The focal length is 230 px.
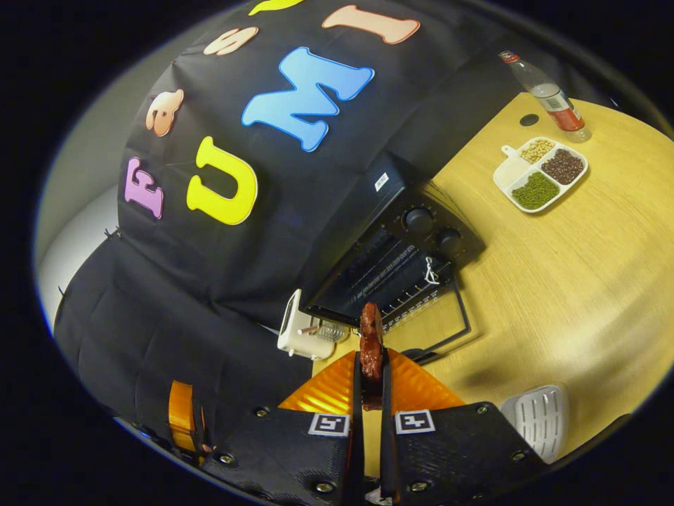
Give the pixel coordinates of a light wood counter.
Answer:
[590,281]

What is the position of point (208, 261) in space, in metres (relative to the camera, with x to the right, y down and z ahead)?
(-0.591, 0.042, 0.916)

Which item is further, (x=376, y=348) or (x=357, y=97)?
(x=357, y=97)

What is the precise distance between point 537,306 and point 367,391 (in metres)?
0.237

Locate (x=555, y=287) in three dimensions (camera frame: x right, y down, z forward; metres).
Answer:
(0.251, 0.045, 0.167)

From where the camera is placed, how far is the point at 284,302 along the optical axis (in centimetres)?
100.6

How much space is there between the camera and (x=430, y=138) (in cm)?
49.9

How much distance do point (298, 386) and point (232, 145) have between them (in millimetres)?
1319

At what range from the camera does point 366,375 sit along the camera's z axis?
9.9 centimetres

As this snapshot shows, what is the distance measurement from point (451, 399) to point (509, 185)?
37.9 cm

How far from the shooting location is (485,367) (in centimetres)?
20.4

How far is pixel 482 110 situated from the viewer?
0.398 meters

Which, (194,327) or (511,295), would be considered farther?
(194,327)

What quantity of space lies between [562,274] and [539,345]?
0.100 metres

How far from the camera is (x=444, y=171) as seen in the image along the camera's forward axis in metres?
0.529

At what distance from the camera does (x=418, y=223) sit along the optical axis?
0.278 metres

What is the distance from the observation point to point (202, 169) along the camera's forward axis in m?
0.644

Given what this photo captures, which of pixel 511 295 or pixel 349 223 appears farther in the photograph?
pixel 349 223
